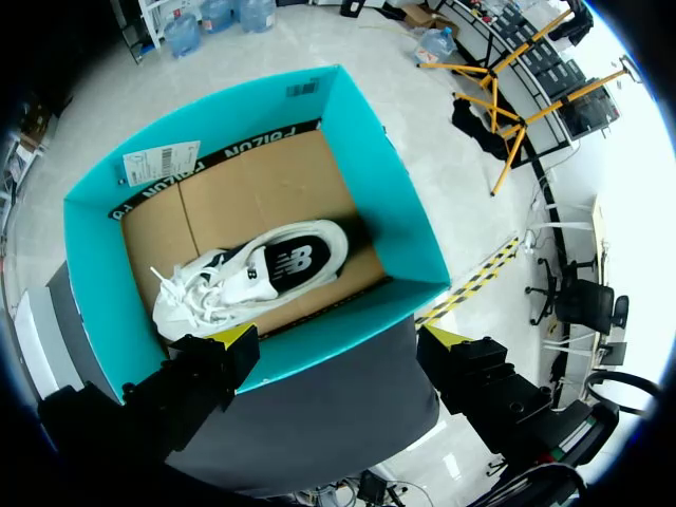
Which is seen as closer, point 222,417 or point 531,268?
point 222,417

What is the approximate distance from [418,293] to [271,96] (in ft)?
0.927

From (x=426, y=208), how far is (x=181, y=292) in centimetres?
133.1

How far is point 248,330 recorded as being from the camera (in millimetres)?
91

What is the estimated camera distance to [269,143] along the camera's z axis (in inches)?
12.74

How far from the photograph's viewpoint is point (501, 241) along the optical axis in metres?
1.443

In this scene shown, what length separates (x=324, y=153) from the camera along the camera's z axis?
341 mm

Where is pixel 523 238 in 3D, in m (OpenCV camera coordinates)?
(1.674, -0.099, 1.532)

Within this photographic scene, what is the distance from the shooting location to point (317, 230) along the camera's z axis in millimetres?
227

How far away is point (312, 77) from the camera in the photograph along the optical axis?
20.7cm

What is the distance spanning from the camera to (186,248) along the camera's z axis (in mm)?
284

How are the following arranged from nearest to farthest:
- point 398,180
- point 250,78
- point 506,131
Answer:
point 398,180, point 250,78, point 506,131

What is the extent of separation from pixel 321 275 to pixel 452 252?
131.0 cm

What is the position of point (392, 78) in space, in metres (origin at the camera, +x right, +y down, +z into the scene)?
(0.410, -1.332, 1.341)

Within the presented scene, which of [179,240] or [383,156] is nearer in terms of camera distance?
[383,156]

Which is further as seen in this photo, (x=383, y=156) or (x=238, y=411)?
(x=238, y=411)

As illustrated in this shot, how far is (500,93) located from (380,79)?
1639mm

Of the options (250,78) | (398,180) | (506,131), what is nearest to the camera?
(398,180)

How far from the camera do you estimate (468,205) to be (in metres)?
1.378

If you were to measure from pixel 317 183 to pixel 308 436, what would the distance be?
1.480ft

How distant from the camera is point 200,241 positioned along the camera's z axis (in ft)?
0.955

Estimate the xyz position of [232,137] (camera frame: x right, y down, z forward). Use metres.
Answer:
(-0.150, -0.156, 0.260)

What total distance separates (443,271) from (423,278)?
42 millimetres
